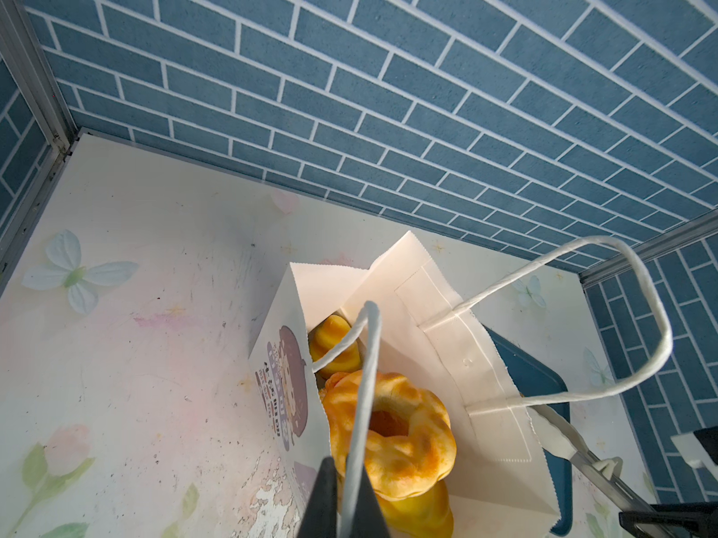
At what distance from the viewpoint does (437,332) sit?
0.240 m

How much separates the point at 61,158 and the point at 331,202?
1.412ft

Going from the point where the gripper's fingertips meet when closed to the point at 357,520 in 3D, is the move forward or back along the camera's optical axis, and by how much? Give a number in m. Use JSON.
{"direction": "back", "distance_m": 0.026}

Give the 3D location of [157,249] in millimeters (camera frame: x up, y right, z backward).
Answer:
(26, -297, -430)

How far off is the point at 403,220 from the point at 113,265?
53.0 cm

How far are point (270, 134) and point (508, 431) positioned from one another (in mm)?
490

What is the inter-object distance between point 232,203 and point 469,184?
441mm

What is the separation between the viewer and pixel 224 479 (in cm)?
33.9

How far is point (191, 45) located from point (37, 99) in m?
0.230

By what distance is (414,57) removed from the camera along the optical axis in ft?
1.372

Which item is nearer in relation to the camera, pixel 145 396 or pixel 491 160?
pixel 145 396

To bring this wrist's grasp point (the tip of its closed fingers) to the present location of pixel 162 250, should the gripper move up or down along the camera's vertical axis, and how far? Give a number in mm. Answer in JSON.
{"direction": "up", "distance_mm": 83}

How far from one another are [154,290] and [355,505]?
1.442ft

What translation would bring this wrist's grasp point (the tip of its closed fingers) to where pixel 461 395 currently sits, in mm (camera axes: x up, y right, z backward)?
(-35, 86, -146)

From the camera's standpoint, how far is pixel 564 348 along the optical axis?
0.709 m

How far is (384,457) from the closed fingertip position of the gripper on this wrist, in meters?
0.128

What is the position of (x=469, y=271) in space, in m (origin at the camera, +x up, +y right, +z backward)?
(-0.010, 0.242, -0.688)

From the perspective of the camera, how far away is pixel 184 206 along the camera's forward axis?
1.568 feet

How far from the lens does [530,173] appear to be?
1.947 ft

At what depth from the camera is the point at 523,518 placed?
189 mm

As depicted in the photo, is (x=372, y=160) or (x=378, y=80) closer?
(x=378, y=80)

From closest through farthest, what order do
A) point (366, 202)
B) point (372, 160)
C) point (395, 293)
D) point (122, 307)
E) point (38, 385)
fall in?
point (395, 293) → point (38, 385) → point (122, 307) → point (372, 160) → point (366, 202)

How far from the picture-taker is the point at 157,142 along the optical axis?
1.641ft

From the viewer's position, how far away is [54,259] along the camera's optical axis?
14.69 inches

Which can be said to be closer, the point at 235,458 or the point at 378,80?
the point at 235,458

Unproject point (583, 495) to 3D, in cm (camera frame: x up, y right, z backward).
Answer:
(-38.3, 40.6, -54.5)

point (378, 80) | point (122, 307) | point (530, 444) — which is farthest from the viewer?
point (378, 80)
